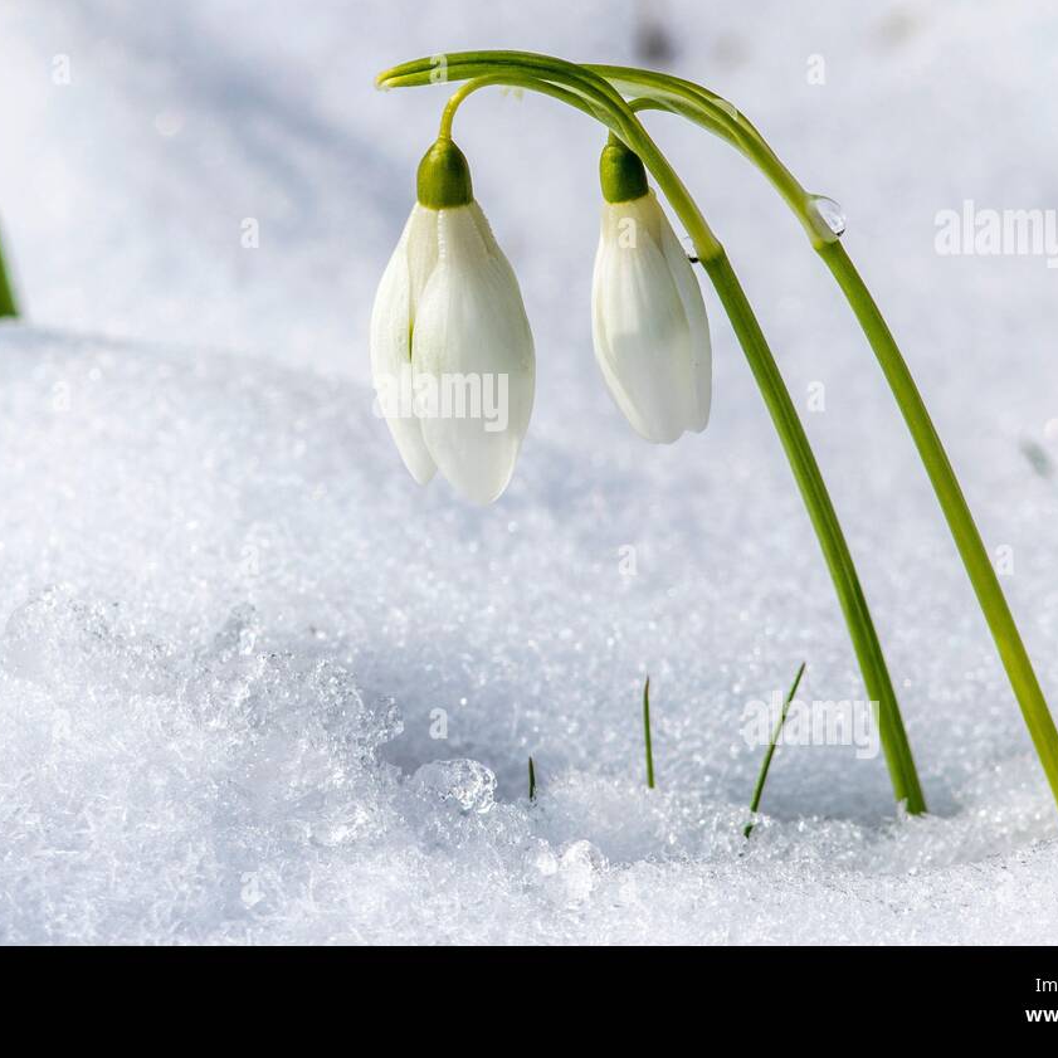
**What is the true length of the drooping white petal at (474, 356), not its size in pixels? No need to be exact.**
2 cm or so.

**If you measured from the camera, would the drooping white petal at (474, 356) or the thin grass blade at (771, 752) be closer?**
The drooping white petal, by the look of it.

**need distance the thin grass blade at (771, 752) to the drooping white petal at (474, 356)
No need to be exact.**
Best guess: 5 cm.

